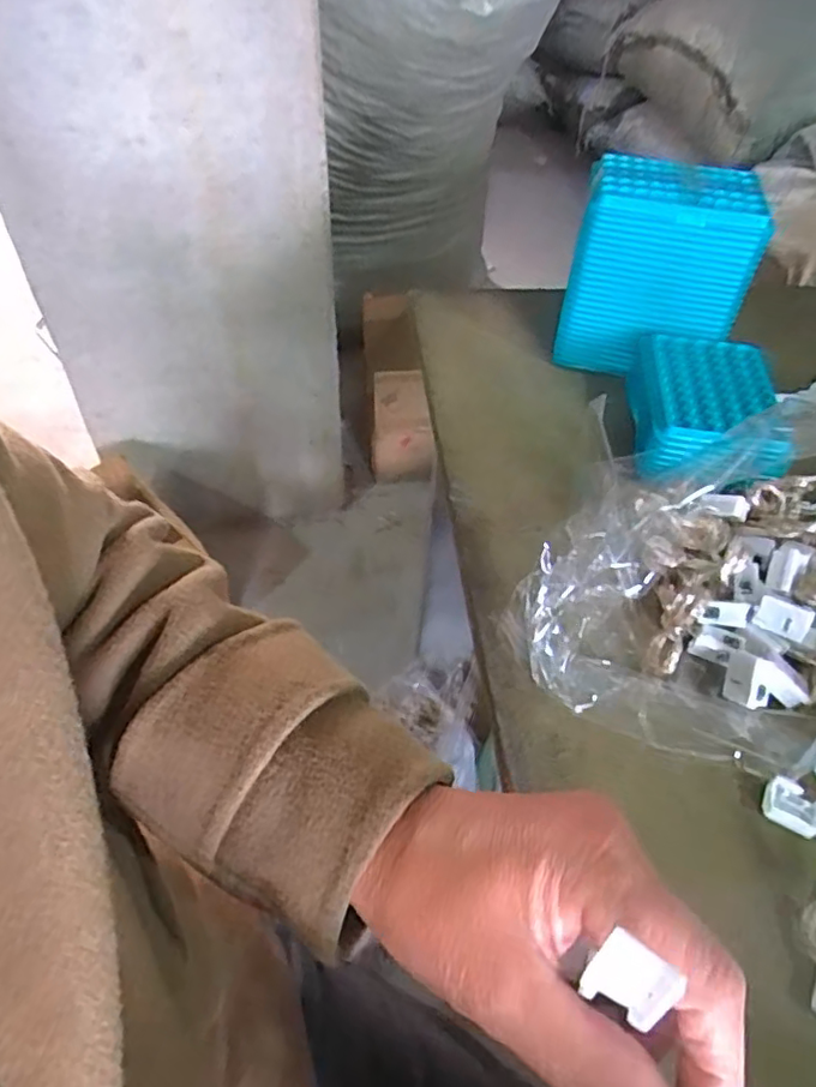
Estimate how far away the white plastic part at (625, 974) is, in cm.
17.6
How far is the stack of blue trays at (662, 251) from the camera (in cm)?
51.9
